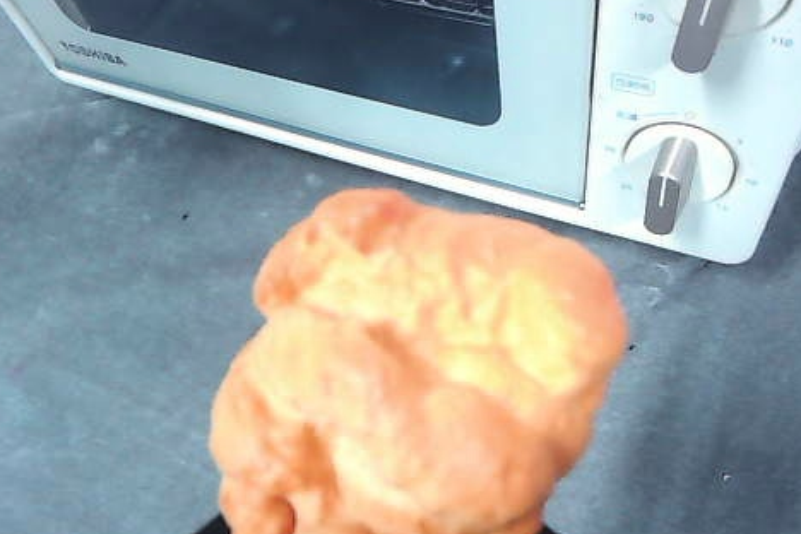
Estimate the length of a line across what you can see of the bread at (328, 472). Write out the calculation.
True span ~ 4.3 cm
Edges: (211, 443), (542, 525)
Span in the image = sqrt((542 - 211)**2 + (525 - 443)**2) = 341 px
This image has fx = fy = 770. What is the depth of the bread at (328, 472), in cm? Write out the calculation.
Distance = focal length * true span / span in the image = 770 * 4.3 / 341 = 9.7 cm
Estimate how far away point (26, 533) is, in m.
0.332
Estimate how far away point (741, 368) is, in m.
0.306
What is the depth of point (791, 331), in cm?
31.0
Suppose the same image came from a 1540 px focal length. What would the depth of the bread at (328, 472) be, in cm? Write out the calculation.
Distance = focal length * true span / span in the image = 1540 * 4.3 / 341 = 19.4 cm
